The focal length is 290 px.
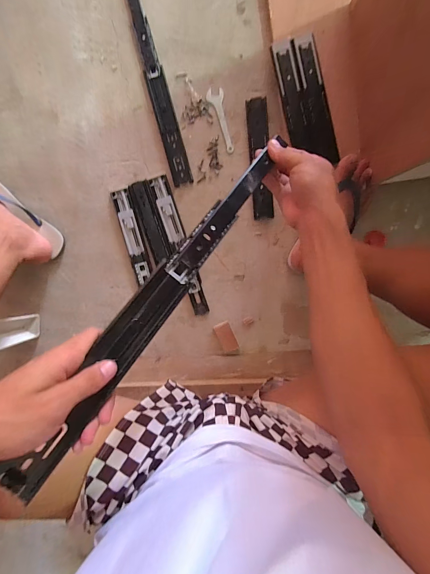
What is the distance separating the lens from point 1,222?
601mm

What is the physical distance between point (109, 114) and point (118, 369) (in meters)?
0.60

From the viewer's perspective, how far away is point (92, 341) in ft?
0.94

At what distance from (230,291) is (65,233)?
0.40 meters

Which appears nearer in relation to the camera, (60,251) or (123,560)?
(123,560)

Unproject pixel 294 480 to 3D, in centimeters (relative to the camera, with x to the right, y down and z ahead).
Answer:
(8.9, 21.5, 32.6)

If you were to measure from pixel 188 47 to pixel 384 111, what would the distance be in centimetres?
42.6

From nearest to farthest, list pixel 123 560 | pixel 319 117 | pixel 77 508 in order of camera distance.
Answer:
1. pixel 123 560
2. pixel 77 508
3. pixel 319 117

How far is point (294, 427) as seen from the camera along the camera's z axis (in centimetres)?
38.7

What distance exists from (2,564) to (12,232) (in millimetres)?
927

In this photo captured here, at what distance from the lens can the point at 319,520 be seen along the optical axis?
263mm

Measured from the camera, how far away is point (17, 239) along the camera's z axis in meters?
0.61

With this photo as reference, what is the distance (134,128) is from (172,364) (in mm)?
530

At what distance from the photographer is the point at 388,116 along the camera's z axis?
526 millimetres

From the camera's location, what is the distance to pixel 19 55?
647 millimetres

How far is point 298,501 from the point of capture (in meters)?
0.29

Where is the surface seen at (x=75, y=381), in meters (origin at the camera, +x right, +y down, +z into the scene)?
(-0.122, 0.082, 0.256)

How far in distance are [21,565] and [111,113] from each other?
1.21 m

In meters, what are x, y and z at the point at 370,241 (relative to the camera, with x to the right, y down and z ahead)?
(0.345, -0.100, 0.650)

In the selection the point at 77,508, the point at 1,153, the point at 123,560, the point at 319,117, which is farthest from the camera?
the point at 1,153

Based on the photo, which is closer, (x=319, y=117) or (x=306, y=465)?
(x=306, y=465)

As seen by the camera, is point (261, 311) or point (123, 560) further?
point (261, 311)

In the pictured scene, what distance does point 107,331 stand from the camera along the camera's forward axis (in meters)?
0.29
